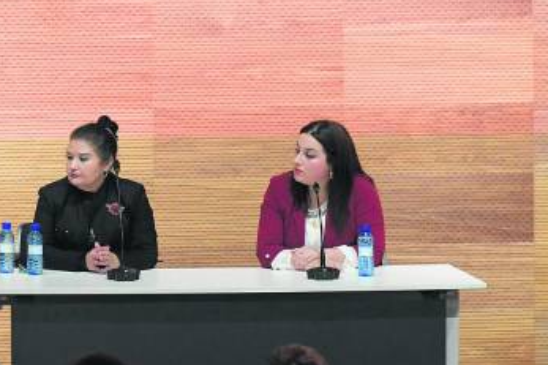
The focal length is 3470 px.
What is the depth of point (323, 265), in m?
14.35
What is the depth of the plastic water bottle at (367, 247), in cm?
1455.5
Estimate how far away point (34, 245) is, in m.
14.64
